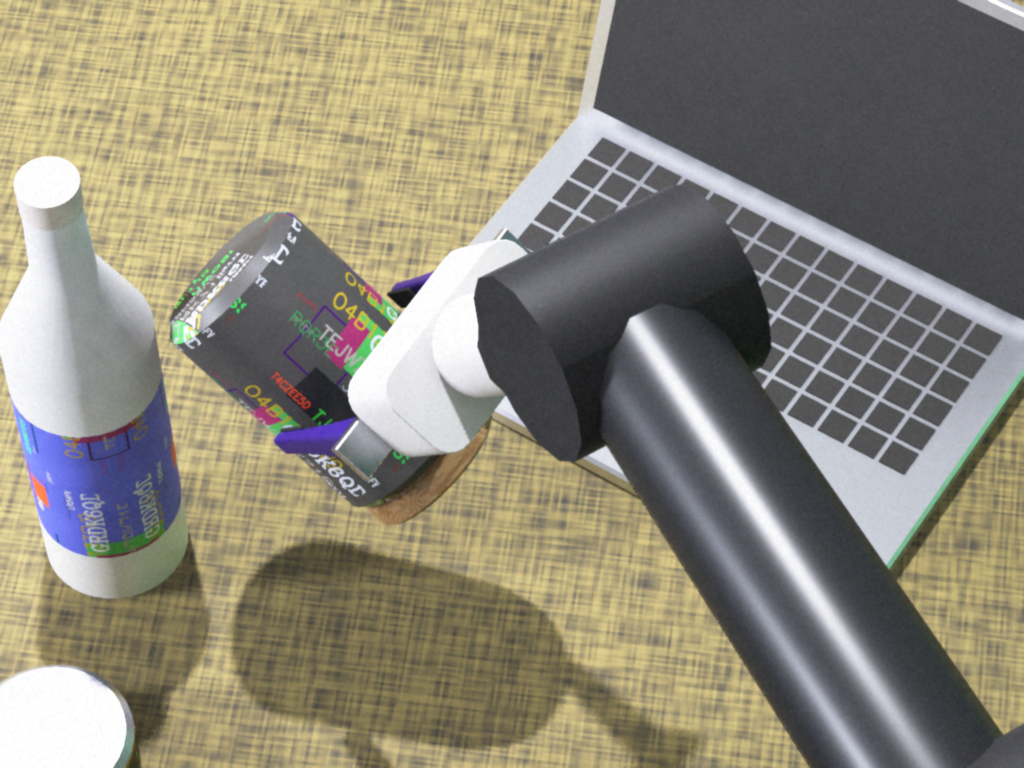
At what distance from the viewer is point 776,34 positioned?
5.723 ft

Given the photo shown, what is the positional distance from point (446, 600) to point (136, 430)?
206mm

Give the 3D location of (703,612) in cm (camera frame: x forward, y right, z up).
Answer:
(166.5, 10.1, -12.0)

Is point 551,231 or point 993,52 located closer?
point 993,52

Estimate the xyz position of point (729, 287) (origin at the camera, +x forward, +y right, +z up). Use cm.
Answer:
(124.4, 8.6, 3.8)

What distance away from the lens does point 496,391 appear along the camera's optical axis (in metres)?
1.363

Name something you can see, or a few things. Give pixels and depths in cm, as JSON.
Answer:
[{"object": "bottle", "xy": [89, 400], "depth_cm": 152.7}]

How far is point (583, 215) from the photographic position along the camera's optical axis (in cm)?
180.6

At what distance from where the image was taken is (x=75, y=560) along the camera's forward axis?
5.407 feet

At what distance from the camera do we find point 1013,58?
1669 millimetres

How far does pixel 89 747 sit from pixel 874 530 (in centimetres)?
42.9

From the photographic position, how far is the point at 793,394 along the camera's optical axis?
1.731 metres

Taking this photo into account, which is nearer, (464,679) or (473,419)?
(473,419)

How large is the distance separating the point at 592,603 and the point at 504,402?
5.16 inches

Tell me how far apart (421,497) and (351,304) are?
0.101m

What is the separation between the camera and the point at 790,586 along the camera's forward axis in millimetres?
1138

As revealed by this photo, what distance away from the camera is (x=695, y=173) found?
5.983 feet

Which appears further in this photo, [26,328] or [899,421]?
[899,421]
